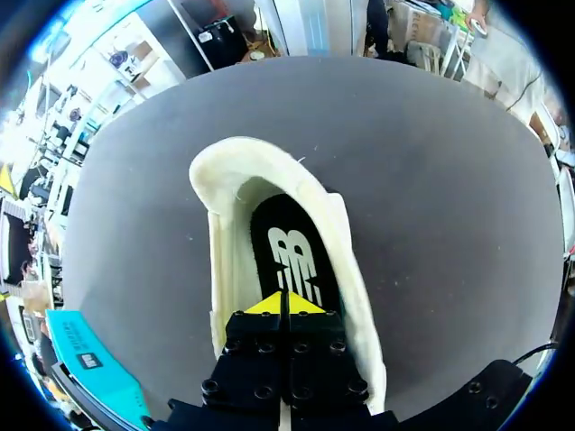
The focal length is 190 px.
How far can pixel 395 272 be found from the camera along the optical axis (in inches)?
6.00

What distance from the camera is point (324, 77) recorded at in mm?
234

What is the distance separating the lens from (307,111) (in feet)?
0.719

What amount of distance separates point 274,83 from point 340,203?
8.70 inches

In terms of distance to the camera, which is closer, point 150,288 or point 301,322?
point 301,322

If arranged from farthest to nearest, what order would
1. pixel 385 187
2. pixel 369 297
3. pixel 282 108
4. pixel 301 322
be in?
pixel 282 108 > pixel 385 187 > pixel 369 297 > pixel 301 322

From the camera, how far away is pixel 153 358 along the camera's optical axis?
170 mm

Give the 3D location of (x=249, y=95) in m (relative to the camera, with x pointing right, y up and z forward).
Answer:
(-0.058, 0.188, 0.251)

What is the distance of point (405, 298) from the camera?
143mm

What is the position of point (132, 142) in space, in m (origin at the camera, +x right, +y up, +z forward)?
(-0.351, 0.168, 0.303)

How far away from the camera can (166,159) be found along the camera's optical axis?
25.1 centimetres

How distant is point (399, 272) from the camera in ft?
0.498

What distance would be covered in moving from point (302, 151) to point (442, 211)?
0.559 ft

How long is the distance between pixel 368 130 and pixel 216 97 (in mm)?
251

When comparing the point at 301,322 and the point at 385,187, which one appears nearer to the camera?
the point at 301,322

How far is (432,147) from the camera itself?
0.175 m

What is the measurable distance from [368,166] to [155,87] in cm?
203.9
